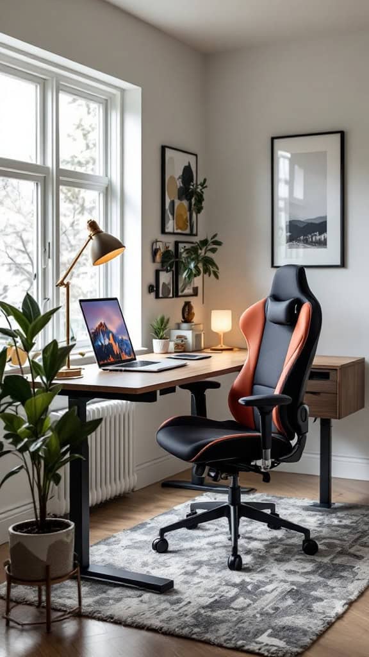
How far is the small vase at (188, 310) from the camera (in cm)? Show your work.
Edges: (188, 300), (188, 323)
Physical size: about 14.6 cm
Size in pixels = 323 - 300 = 23 px
Focal length: about 810 px
Distance from the camera = focal length * physical size / size in pixels = 810 * 14.6 / 23 = 514.2 cm
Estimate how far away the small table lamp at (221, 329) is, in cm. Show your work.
Edges: (221, 309), (221, 351)
Physical size: about 26.2 cm
Size in pixels = 351 - 309 = 42 px
Distance from the camera = focal length * physical size / size in pixels = 810 * 26.2 / 42 = 505.3 cm
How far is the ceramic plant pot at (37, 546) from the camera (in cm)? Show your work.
Edges: (9, 547), (74, 547)
Physical size: about 22.9 cm
Size in pixels = 74 - 9 = 65 px
Distance from the camera = focal length * physical size / size in pixels = 810 * 22.9 / 65 = 285.4 cm
